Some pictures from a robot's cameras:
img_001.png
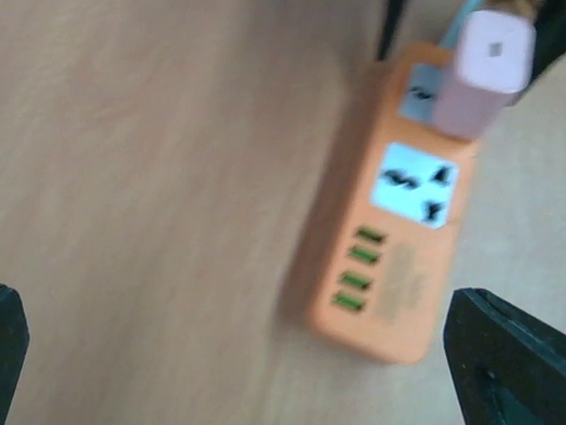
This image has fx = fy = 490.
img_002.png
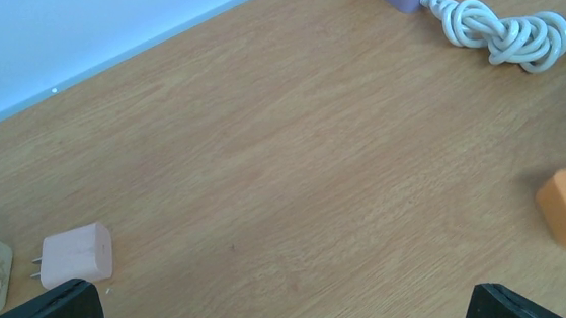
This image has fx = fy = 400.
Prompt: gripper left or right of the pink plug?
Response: right

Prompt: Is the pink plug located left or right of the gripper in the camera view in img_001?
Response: right

